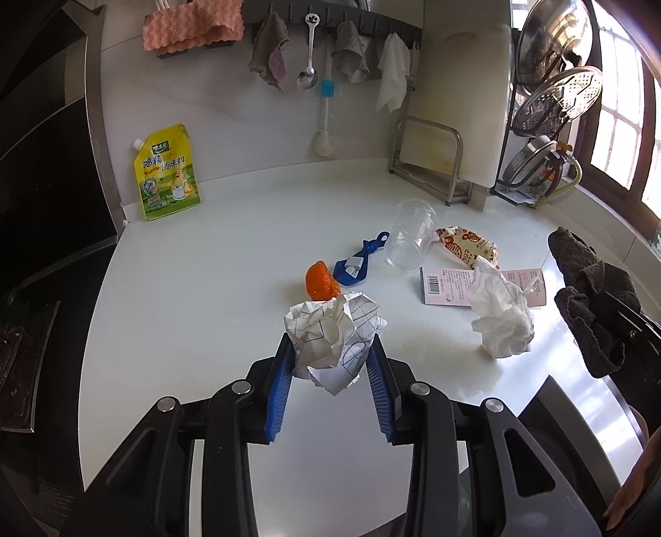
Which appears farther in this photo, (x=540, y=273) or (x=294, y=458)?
(x=540, y=273)

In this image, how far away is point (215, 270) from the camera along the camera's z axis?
0.995 feet

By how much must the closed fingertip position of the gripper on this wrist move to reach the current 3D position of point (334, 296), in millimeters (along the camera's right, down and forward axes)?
(4, -15, 119)

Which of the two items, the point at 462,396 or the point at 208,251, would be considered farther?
the point at 208,251

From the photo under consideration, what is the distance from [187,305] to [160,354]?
7.0cm

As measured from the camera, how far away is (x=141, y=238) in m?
0.36

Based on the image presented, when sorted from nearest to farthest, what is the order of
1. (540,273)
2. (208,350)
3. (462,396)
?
1. (462,396)
2. (208,350)
3. (540,273)

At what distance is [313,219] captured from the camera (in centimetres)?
41.3

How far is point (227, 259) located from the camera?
322 mm

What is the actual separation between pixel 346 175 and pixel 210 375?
540 millimetres

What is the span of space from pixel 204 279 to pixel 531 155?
623 millimetres

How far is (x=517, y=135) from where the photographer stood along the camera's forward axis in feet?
1.25

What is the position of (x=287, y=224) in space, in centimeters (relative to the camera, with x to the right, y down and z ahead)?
(-6.9, -8.3, 39.7)

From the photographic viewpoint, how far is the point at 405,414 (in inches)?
2.74

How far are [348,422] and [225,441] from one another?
0.15 metres

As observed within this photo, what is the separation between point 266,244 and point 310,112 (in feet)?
1.09

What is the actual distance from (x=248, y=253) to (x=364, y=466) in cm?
28.7

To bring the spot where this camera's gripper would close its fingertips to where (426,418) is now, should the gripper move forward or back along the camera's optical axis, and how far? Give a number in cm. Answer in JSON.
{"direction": "back", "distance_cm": 6.8}

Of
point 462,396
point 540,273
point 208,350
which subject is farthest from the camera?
point 540,273

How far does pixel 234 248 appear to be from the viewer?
0.34 meters

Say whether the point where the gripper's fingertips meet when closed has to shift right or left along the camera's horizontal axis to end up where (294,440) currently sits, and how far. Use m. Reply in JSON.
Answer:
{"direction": "left", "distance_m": 0.027}

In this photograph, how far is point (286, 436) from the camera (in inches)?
6.38

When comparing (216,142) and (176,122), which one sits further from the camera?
(216,142)

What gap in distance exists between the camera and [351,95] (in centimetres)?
46.7

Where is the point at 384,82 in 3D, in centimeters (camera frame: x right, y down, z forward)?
(11.5, -41.3, 41.5)

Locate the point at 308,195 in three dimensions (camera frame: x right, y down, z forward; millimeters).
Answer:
(-45, -162, 488)

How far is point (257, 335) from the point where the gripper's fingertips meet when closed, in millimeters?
127
